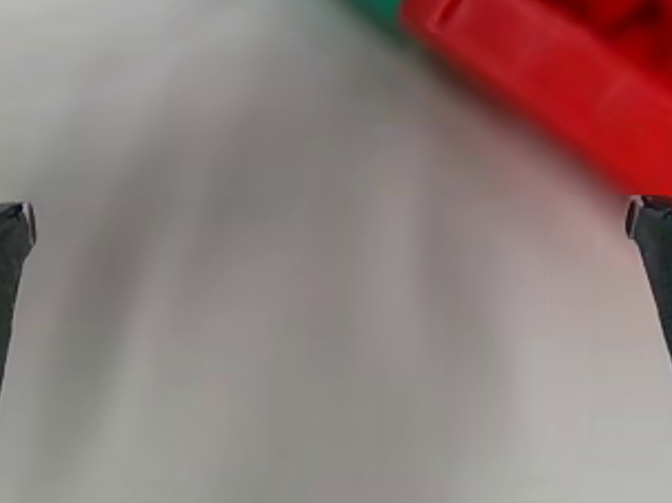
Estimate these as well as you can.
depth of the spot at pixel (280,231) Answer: Roughly 24.0cm from the viewpoint.
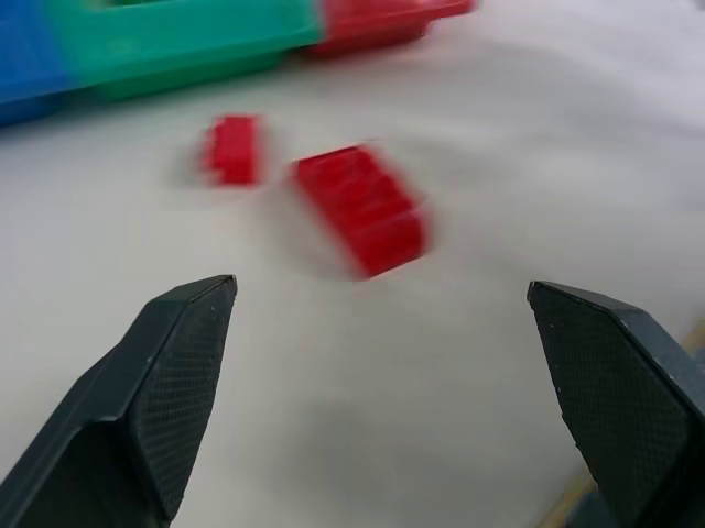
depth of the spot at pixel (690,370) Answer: Roughly 6.3cm from the viewpoint.
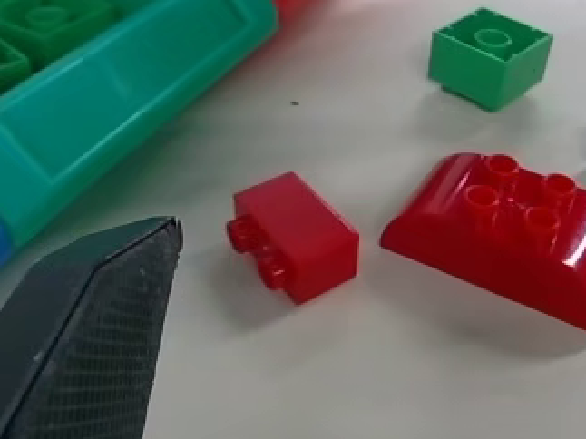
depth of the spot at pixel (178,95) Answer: Roughly 20.9cm from the viewpoint.
